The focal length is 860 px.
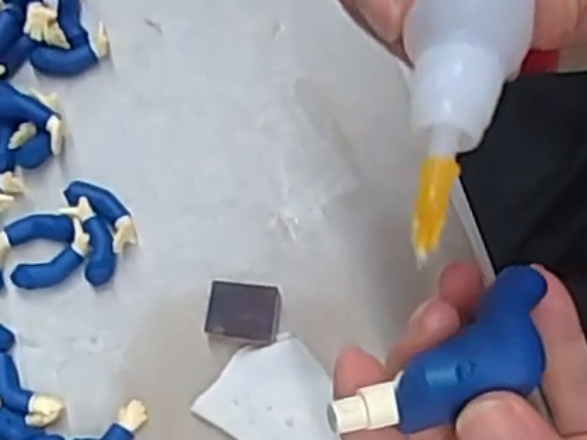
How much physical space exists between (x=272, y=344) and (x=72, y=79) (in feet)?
0.399

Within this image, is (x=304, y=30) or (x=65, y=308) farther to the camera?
(x=304, y=30)

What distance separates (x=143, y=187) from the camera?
0.292 metres

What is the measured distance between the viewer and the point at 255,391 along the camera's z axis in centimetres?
26.2

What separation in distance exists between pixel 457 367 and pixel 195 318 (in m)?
0.113

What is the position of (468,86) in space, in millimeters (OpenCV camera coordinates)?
(31, -24, 160)

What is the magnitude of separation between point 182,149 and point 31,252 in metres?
0.063

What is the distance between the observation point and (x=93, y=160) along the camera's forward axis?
29.4 cm

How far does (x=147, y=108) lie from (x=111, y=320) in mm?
78

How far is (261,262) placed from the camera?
0.283 m

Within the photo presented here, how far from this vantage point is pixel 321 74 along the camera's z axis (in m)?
0.308

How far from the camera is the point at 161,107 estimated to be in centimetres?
30.6

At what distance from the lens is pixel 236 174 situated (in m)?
0.296

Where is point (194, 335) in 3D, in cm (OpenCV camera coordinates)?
(-3.2, 3.7, 27.2)

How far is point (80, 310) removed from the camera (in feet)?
0.905

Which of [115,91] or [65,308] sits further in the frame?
[115,91]

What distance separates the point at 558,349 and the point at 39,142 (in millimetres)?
181

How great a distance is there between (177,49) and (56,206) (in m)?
0.073

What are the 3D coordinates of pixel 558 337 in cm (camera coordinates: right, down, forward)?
(6.5, 2.9, 21.3)

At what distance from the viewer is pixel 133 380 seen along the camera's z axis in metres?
0.266

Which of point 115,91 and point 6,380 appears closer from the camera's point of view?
point 6,380
